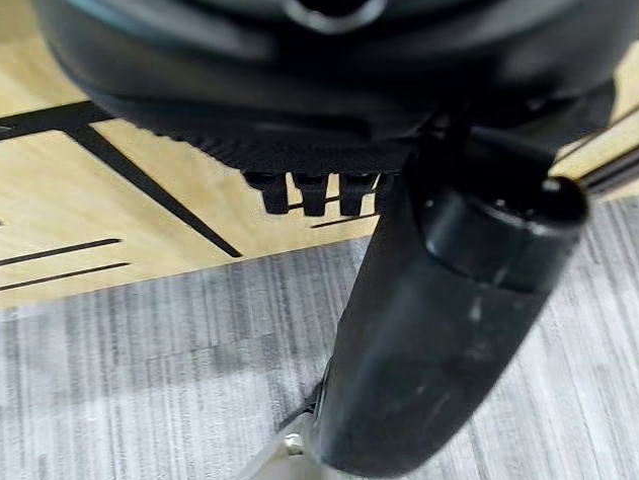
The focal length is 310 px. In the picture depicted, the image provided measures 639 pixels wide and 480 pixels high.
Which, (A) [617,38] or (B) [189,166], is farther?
(B) [189,166]

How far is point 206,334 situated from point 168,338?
0.224ft

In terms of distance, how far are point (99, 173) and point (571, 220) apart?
24.1 cm

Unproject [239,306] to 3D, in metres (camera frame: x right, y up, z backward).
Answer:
(-0.153, -0.129, -0.595)

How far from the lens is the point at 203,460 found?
533 mm

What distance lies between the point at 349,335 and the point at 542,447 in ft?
2.331

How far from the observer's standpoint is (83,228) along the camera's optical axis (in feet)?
0.915

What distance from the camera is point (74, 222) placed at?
10.36 inches

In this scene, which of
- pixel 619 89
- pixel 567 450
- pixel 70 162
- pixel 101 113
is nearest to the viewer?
pixel 101 113

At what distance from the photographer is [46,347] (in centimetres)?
58.2

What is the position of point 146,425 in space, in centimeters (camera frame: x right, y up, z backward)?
(-30.6, -33.0, -54.8)

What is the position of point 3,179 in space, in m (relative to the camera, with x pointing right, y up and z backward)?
(-0.184, 0.035, -0.189)

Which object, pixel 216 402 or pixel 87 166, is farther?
pixel 216 402

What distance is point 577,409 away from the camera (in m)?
0.543

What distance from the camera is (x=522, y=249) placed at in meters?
0.044

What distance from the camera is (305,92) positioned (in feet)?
0.160

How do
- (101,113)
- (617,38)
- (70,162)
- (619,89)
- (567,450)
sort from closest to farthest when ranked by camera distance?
(617,38) < (101,113) < (70,162) < (619,89) < (567,450)

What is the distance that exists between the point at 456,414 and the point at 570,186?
0.050 m

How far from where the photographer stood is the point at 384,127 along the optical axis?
5.5 centimetres

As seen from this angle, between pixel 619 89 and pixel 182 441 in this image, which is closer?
pixel 619 89

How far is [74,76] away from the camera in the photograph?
0.179ft

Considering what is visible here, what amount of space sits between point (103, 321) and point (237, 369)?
0.875 ft

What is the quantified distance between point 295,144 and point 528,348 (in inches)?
27.33
